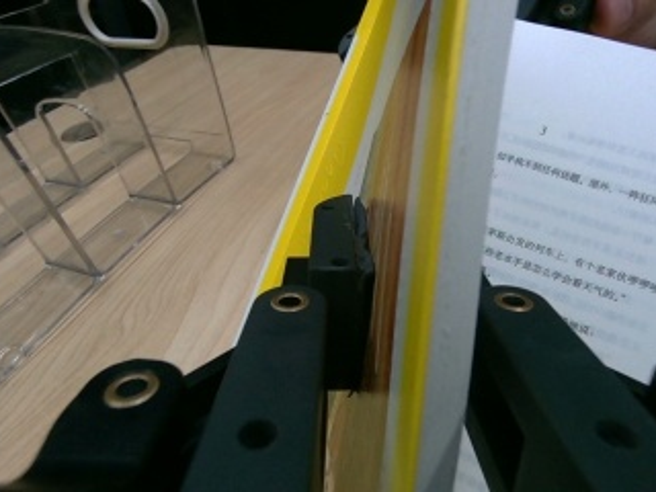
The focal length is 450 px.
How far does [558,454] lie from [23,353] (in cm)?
28.2

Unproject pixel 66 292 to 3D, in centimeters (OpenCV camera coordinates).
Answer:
(-16.2, 2.9, 28.2)

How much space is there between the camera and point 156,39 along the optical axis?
1.044 feet

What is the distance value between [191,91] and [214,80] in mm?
19

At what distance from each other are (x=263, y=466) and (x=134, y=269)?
278mm

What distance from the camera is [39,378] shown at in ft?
0.789

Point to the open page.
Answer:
(611, 206)

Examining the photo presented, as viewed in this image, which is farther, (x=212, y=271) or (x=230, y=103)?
(x=230, y=103)

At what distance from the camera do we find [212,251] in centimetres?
30.2

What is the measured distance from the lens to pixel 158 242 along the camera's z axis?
0.315 meters

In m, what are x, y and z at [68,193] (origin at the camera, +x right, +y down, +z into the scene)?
(-0.210, -0.043, 0.369)

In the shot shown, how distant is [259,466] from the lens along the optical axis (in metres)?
0.048

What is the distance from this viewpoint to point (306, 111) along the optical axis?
0.448m

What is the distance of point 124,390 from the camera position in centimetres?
6.3

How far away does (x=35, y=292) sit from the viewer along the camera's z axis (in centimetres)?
28.3

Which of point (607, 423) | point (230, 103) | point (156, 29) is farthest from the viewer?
point (230, 103)

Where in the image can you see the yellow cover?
(343, 154)

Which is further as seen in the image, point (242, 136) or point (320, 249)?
point (242, 136)

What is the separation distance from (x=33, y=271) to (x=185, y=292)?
11.5 cm
